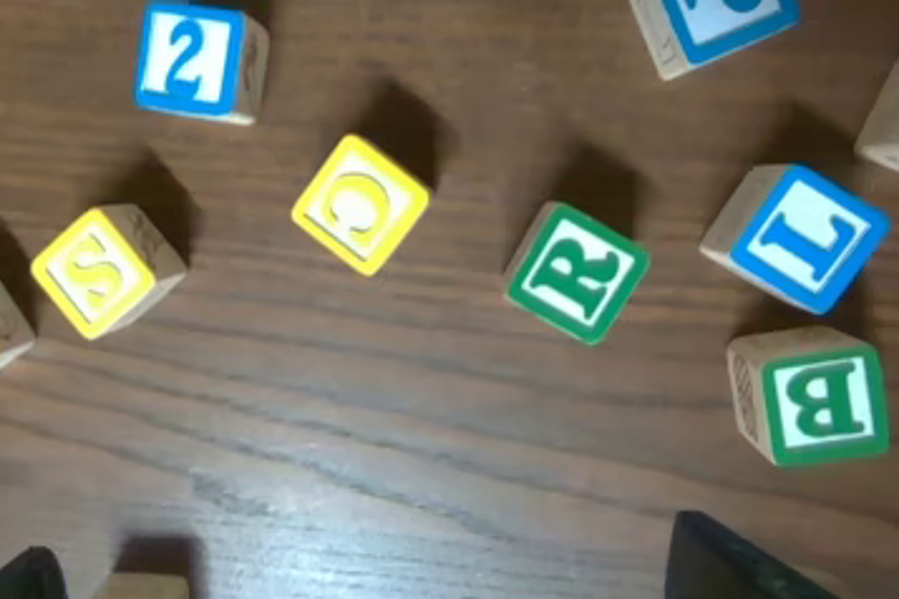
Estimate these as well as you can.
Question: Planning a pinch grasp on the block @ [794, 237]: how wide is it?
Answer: Probably around 3.8 cm.

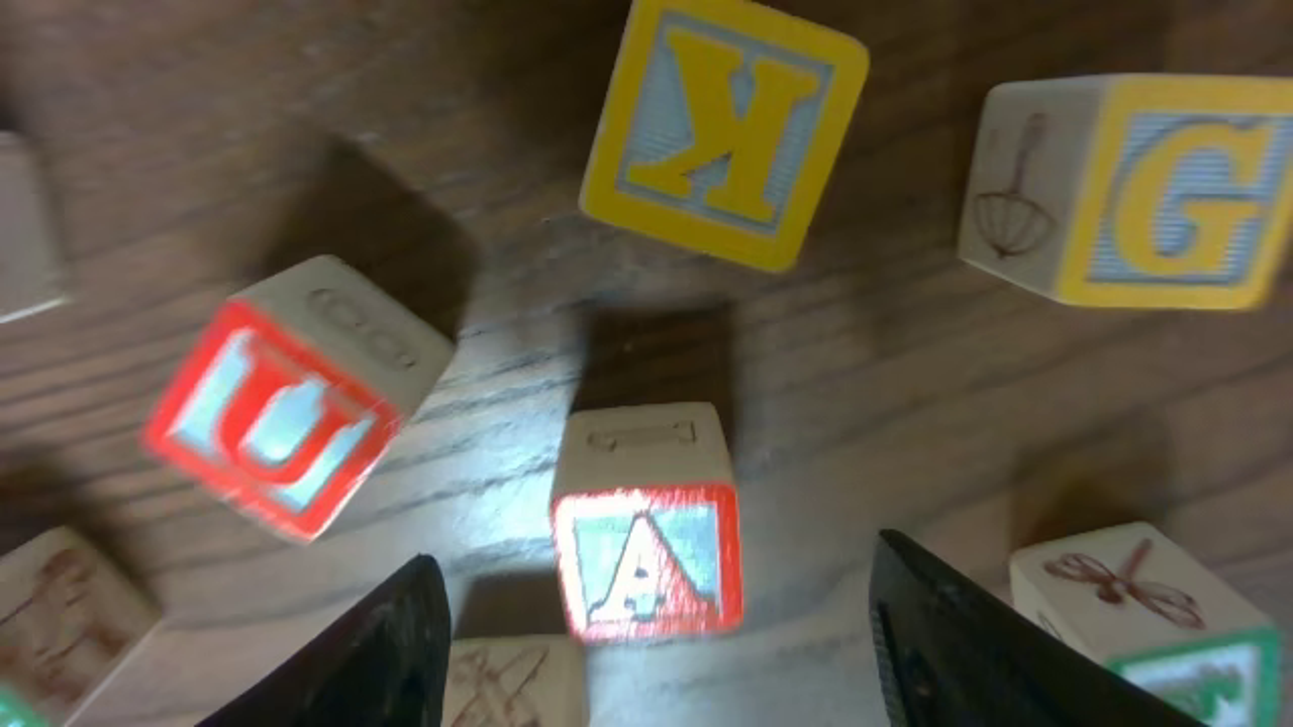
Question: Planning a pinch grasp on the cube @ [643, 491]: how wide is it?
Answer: Probably around 2.8 cm.

